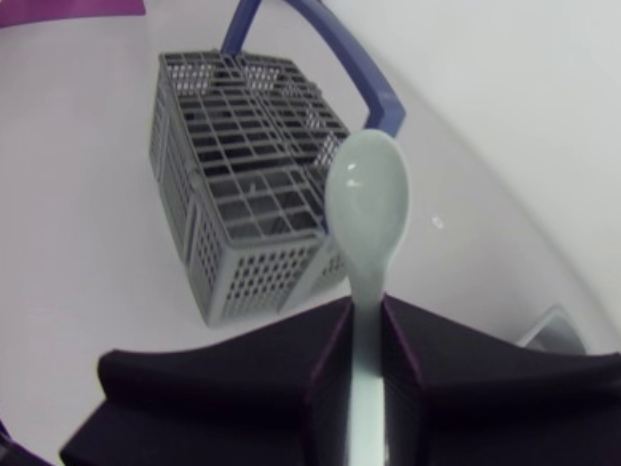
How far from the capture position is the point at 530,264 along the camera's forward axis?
1.679ft

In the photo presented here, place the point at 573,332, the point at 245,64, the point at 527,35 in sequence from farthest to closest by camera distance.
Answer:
the point at 527,35, the point at 573,332, the point at 245,64

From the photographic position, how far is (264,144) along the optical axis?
25.3 cm

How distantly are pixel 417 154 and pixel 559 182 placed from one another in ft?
0.941

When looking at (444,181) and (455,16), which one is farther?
(455,16)

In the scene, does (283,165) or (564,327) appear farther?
(564,327)

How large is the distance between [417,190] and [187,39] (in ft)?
1.566

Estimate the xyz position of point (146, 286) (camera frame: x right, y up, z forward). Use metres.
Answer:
(-0.140, -0.046, 0.283)

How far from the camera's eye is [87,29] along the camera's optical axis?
0.471 m

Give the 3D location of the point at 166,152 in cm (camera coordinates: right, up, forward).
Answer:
(-12.9, 6.8, 29.8)

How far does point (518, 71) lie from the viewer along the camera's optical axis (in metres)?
0.571

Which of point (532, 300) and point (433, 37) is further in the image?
point (433, 37)

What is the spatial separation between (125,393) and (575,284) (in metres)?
0.703

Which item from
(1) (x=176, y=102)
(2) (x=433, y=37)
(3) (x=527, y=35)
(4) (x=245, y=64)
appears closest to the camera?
(1) (x=176, y=102)

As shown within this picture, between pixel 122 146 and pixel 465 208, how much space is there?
1.622ft

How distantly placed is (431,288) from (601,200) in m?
0.406

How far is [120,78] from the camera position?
0.427 metres

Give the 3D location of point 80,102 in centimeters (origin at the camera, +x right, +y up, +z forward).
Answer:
(-30.0, 15.4, 37.3)

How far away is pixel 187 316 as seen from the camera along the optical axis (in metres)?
0.282

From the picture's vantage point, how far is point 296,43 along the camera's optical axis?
2.292 ft

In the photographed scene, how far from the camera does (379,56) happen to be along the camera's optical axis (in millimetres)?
843

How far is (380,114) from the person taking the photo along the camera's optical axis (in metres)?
0.173

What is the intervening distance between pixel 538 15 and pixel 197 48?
63.6 cm
